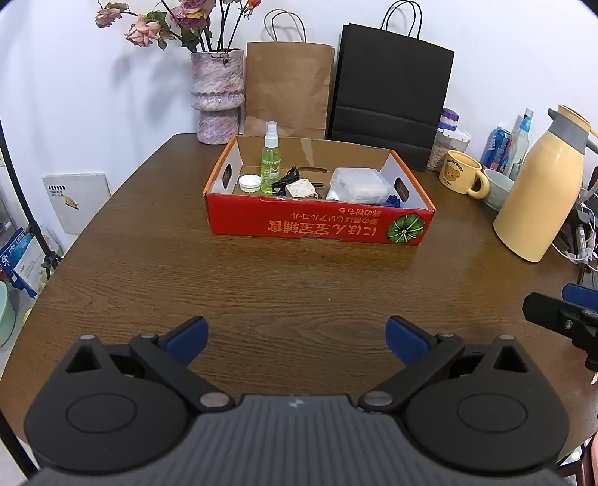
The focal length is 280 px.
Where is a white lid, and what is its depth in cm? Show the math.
Pixel: (249, 183)
Edges: (237, 183), (261, 183)
Apparent size = 261 − 237 = 24 px
Actual size ≈ 4.2 cm
Distance from the camera = focal length × actual size / apparent size = 280 × 4.2 / 24 = 49.0 cm
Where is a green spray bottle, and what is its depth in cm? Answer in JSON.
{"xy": [270, 160], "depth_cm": 44.1}
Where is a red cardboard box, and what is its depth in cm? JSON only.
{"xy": [318, 222], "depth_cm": 38.4}
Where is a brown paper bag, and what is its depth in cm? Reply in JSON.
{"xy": [287, 89], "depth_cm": 58.7}
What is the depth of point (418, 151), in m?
0.612
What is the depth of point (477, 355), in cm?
7.8
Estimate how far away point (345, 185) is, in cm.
42.9
